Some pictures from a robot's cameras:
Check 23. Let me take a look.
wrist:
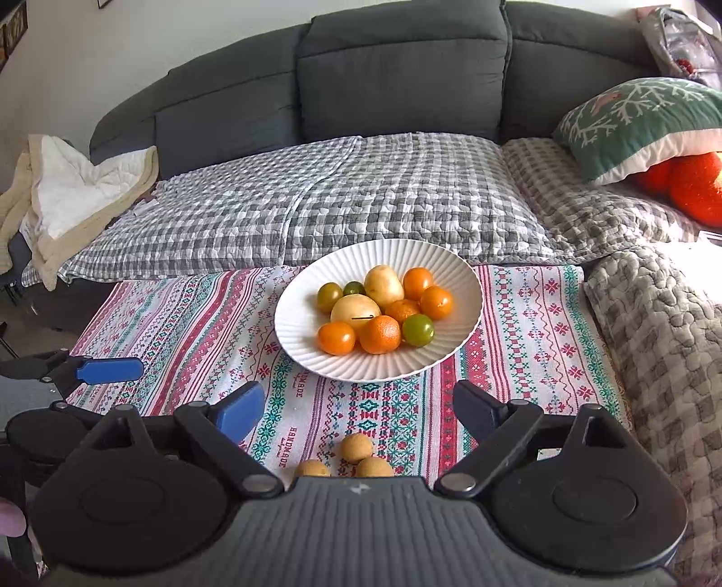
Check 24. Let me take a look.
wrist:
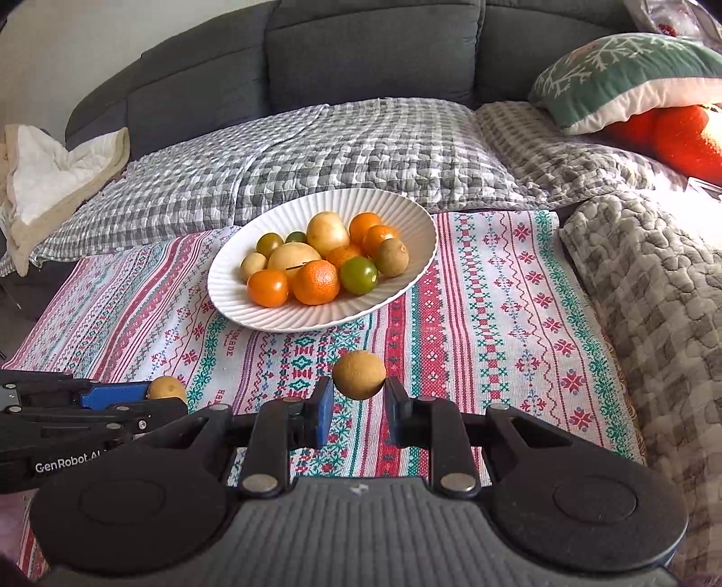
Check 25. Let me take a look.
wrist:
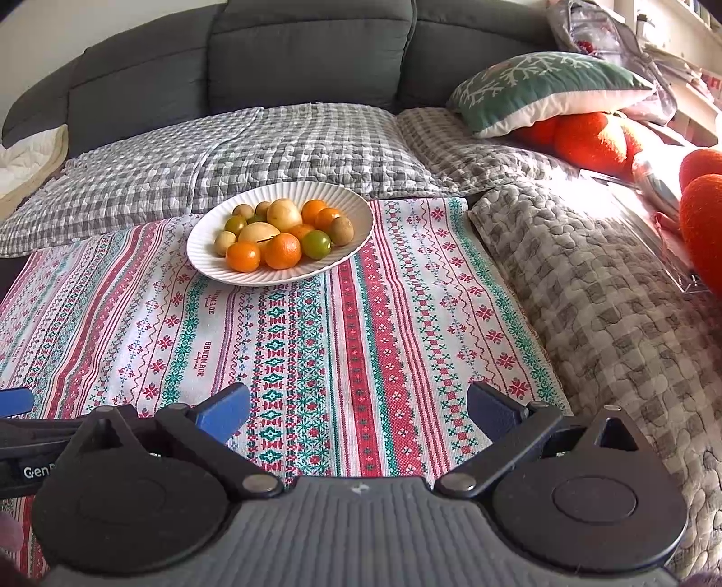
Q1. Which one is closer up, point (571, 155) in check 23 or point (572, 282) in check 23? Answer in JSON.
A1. {"result": "point (572, 282) in check 23"}

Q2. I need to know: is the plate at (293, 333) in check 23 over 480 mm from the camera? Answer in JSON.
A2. {"result": false}

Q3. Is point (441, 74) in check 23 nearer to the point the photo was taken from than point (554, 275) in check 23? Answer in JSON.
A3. {"result": false}

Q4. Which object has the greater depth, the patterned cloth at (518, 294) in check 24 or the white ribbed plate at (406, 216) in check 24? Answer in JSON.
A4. {"result": "white ribbed plate"}

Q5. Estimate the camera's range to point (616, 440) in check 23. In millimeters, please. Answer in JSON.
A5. {"result_mm": 62}

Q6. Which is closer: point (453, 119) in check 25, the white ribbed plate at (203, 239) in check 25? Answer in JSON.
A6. {"result": "white ribbed plate at (203, 239) in check 25"}

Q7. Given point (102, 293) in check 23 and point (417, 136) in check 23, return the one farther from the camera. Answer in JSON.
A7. {"result": "point (417, 136) in check 23"}

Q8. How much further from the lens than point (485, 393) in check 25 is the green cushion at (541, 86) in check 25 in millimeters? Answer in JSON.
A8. {"result_mm": 279}

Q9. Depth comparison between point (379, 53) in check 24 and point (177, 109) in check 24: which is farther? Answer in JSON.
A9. {"result": "point (177, 109) in check 24"}

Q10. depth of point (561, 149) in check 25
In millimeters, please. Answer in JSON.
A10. {"result_mm": 455}

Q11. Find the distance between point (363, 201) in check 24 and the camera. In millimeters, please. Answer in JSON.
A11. {"result_mm": 349}

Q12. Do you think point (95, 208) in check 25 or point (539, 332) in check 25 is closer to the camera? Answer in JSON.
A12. {"result": "point (539, 332) in check 25"}

